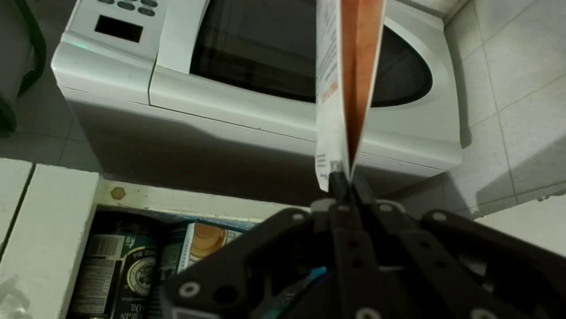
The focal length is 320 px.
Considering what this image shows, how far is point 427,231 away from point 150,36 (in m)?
0.311

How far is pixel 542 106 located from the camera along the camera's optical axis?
1.156 ft

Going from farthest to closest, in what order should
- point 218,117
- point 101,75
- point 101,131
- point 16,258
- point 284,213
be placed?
1. point 101,131
2. point 218,117
3. point 101,75
4. point 16,258
5. point 284,213

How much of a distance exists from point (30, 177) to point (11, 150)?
396mm

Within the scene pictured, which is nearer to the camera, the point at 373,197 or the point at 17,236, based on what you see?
the point at 373,197

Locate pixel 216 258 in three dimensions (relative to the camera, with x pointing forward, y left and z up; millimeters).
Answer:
(97, 20, -29)

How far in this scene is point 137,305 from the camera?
0.291 m

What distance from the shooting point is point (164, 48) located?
0.316 metres

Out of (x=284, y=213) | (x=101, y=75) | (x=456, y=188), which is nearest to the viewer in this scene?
(x=284, y=213)

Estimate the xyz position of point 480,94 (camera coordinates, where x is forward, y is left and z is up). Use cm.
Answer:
(43.4, -26.2, 8.9)

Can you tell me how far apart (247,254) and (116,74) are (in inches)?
10.36

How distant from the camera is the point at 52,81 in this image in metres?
0.602

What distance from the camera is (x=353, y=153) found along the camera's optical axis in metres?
0.152

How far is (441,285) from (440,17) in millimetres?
556

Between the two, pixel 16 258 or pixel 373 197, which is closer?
pixel 373 197

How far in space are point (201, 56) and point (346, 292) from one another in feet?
1.005

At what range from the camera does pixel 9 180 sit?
25.0cm

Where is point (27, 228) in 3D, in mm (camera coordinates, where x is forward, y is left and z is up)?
(243, 193, -51)

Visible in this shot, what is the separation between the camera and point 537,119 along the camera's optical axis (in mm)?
355

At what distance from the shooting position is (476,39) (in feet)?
1.500

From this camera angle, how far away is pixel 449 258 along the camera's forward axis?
9.2cm

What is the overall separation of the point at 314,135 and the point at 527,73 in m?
0.259

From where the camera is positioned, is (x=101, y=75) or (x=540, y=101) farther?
(x=540, y=101)
